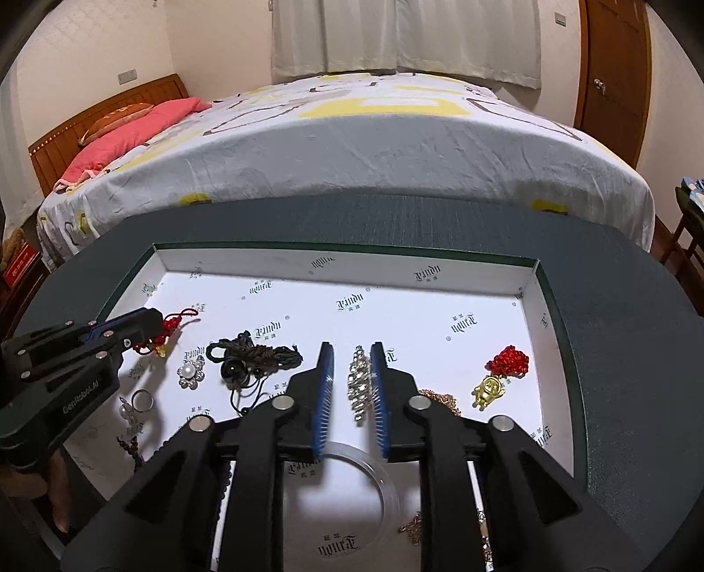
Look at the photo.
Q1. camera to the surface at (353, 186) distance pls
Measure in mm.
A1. 351 mm.

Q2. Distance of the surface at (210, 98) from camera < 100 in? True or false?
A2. True.

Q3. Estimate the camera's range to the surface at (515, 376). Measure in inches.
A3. 5 in.

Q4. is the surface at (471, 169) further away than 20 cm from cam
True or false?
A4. True.

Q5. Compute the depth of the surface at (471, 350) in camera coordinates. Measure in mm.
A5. 151 mm.

